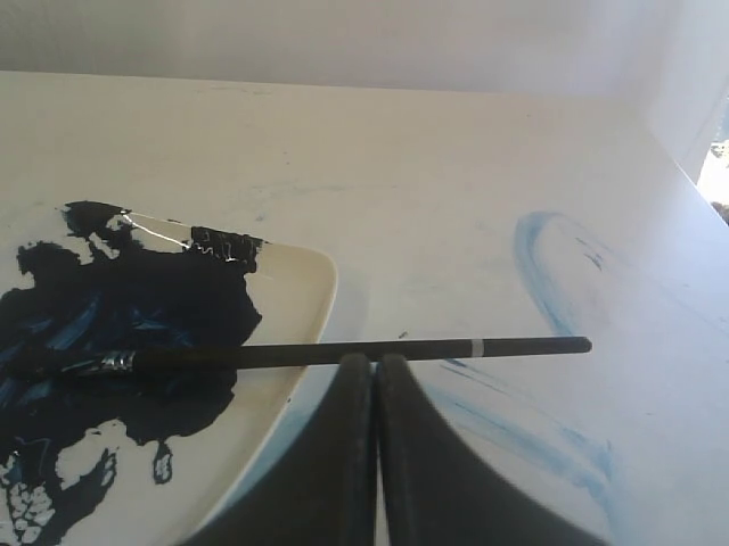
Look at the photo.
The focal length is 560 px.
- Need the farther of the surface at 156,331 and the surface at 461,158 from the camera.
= surface at 461,158
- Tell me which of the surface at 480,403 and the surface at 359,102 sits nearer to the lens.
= surface at 480,403
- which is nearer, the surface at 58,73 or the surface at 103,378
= surface at 103,378
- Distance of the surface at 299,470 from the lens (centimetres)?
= 7.7
